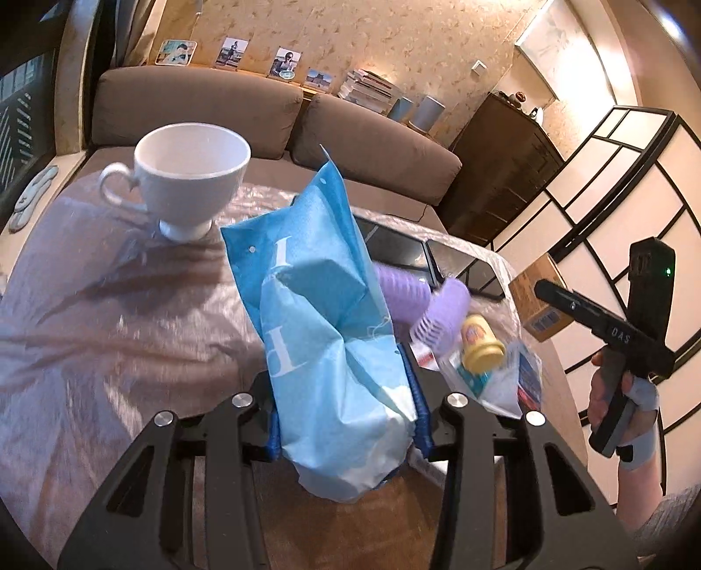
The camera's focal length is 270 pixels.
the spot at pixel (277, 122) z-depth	96.8 centimeters
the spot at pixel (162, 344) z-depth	14.1 centimeters
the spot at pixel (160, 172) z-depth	11.7 centimeters
